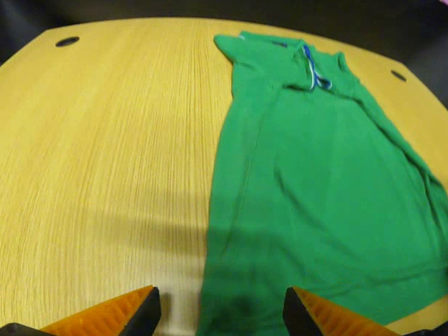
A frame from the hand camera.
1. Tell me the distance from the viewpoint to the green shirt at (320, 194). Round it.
19 cm
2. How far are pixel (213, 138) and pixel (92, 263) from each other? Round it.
16 cm
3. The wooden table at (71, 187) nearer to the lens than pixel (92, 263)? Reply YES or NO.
NO
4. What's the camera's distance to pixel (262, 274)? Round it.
15 cm
